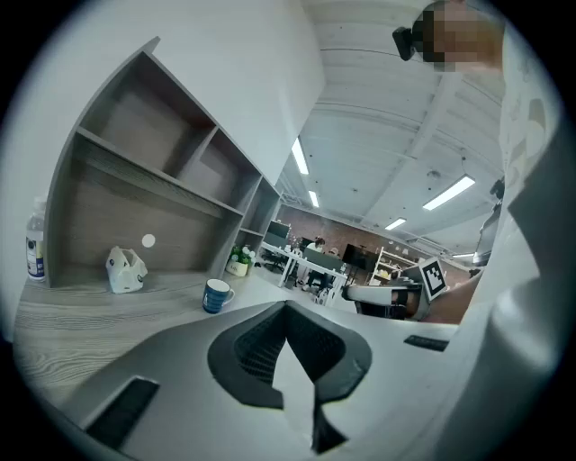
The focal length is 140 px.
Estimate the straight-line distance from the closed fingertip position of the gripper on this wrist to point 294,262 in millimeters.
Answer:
3150

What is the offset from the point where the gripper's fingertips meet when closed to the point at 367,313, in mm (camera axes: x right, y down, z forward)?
(145, 108, 103)

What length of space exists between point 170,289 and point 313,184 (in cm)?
415.8

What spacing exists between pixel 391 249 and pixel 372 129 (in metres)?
4.615

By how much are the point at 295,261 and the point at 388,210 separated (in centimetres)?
311.0

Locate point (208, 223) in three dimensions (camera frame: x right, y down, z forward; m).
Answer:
(-0.375, -0.029, 0.589)

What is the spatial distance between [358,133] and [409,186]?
1.629 metres

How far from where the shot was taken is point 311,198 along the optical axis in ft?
14.801

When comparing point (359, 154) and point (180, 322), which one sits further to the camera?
point (359, 154)

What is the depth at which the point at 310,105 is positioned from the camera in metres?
1.034

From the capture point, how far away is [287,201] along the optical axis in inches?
195.32

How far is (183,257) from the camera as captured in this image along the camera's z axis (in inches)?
20.05

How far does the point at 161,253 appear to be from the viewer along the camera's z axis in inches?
16.25

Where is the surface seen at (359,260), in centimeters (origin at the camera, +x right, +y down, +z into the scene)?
(271.9, 116.6, 469.7)

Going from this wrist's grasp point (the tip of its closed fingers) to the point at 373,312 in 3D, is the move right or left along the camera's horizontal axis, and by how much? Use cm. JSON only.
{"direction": "right", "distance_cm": 15.6}

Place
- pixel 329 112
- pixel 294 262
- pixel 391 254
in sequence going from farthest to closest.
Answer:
pixel 391 254
pixel 294 262
pixel 329 112

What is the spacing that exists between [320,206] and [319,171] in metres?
1.881

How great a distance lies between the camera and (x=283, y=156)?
96.3 centimetres

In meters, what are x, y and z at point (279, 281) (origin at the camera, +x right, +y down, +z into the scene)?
(-0.201, 1.303, 3.287)

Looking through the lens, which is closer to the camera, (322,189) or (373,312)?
(373,312)

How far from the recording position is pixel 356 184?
308.2 centimetres

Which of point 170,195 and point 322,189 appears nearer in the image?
point 170,195

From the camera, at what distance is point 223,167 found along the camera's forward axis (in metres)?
0.555

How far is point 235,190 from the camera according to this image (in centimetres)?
65.0

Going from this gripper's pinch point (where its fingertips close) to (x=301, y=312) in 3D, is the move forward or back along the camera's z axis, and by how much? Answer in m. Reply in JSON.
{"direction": "back", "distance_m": 0.023}

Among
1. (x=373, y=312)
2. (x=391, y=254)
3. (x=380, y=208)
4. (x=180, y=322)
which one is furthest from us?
(x=391, y=254)

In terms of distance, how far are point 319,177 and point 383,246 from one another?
11.929ft
